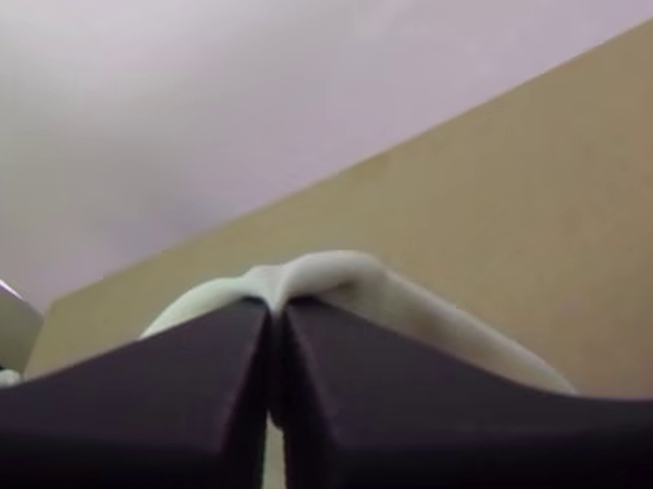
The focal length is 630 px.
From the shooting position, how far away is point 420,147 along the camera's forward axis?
0.54m

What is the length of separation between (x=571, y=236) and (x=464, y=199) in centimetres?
10.5

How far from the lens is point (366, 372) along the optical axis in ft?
0.21

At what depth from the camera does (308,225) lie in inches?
23.02

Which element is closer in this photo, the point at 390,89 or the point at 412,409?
the point at 412,409

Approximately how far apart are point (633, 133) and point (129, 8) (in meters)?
0.52

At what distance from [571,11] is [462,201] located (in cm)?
24.9

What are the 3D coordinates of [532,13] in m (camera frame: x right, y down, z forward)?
(0.205, -0.219, 0.566)

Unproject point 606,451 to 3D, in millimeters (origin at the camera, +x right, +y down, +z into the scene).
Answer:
(20, 16, 41)

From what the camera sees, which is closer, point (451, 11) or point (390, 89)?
point (451, 11)

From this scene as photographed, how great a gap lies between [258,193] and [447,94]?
0.981 ft

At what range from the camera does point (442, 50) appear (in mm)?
617

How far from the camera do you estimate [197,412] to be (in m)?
0.05

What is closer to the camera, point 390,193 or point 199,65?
point 390,193

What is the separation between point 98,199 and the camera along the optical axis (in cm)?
90.3

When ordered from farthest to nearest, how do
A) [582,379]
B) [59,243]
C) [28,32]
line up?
[59,243] → [28,32] → [582,379]

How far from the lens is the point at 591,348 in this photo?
33.6 cm

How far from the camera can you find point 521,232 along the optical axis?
1.367ft

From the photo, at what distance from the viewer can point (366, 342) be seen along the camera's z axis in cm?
7.6

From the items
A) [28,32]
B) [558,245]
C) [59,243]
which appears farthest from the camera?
[59,243]

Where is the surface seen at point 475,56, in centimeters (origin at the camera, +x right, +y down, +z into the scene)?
(15.5, -18.9, 61.6)

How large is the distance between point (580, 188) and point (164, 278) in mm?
480

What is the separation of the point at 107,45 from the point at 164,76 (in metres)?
0.08
